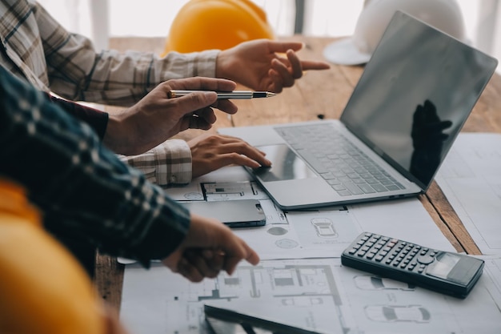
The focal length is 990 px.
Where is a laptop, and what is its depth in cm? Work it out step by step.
Location: (378, 124)
Edges: (272, 196), (486, 54)
Apparent span = √((486 − 272)² + (196 − 54)²) = 257 px
True span ≈ 32.2 cm
Distance = focal length × true span / apparent span = 990 × 32.2 / 257 = 124.0 cm
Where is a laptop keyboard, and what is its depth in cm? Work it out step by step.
Location: (338, 159)
Edges: (276, 127), (402, 188)
Apparent span = √((402 − 276)² + (188 − 127)²) = 140 px
True span ≈ 17.7 cm
Distance = focal length × true span / apparent span = 990 × 17.7 / 140 = 125.2 cm
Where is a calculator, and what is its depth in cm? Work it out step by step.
Location: (413, 264)
Edges: (346, 250), (478, 277)
Apparent span = √((478 − 346)² + (277 − 250)²) = 135 px
True span ≈ 14.0 cm
Distance = focal length × true span / apparent span = 990 × 14.0 / 135 = 102.7 cm
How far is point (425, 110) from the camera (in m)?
1.23
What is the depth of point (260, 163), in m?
1.23
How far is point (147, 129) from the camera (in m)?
1.21
